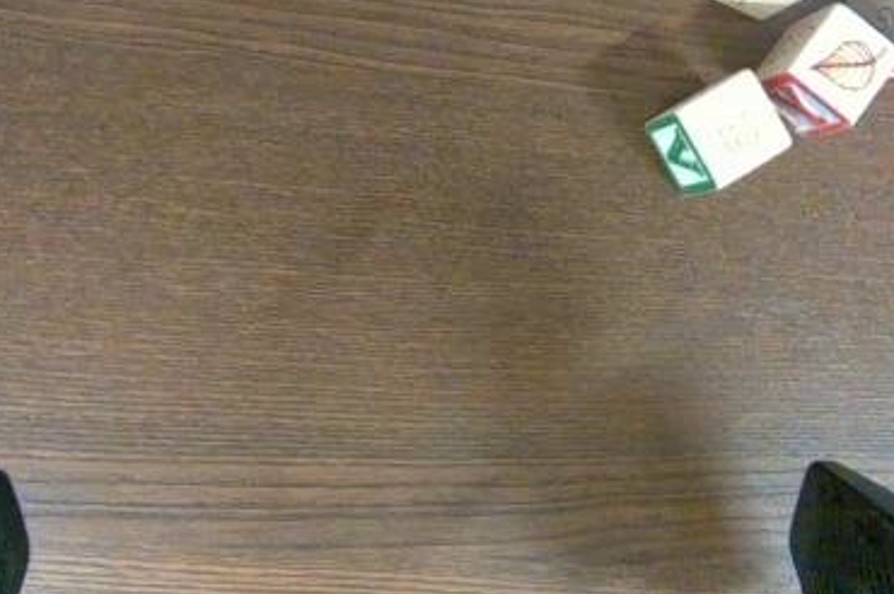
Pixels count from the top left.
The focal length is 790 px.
Set the gripper width for the green-faced cube near (721, 134): how wide is it? -> Something like 0.039 metres.
What's the distance from my viewpoint to the green-faced cube near (721, 134)? -> Depth: 0.256 metres.
